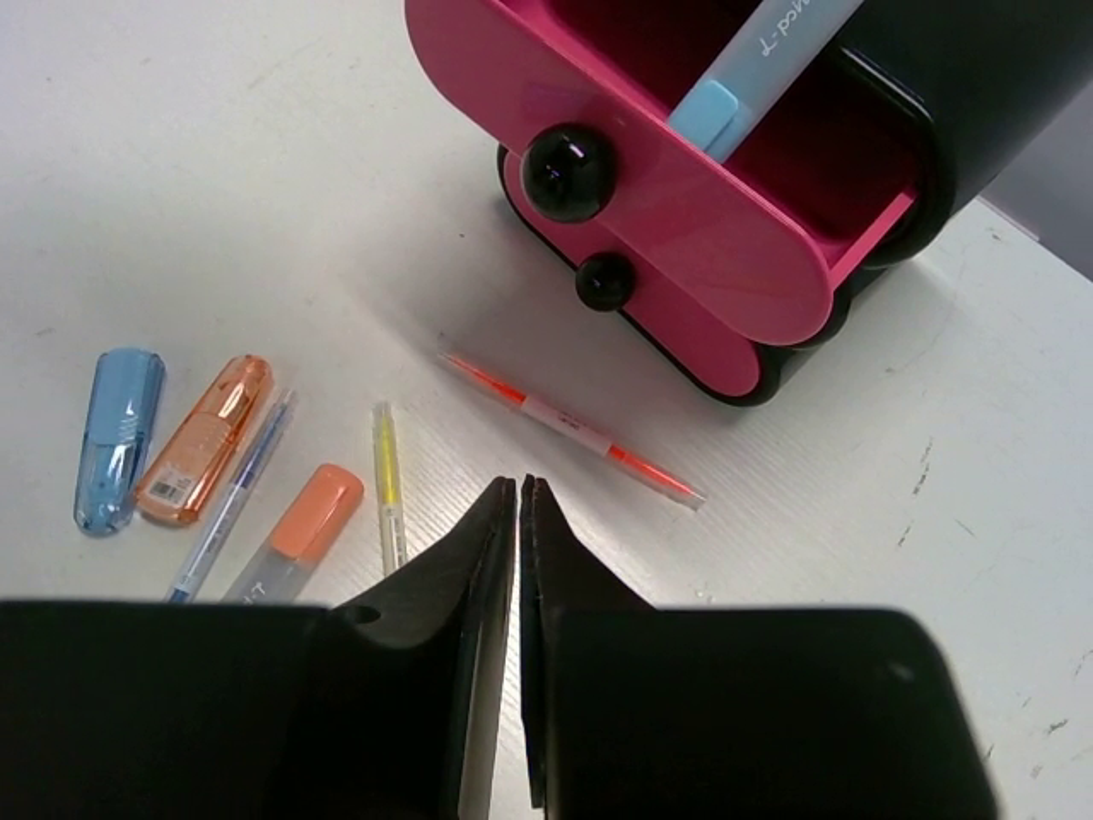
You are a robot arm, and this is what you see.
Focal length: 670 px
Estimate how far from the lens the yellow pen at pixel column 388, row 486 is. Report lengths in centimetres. 30.6 centimetres.
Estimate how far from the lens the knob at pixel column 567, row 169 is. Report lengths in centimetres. 20.2 centimetres.
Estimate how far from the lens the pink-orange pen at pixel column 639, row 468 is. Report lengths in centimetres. 33.3 centimetres.
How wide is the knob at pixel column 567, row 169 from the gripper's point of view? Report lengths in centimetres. 2.9 centimetres.
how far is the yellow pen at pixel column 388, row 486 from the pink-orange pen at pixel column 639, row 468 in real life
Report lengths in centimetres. 12.2 centimetres.
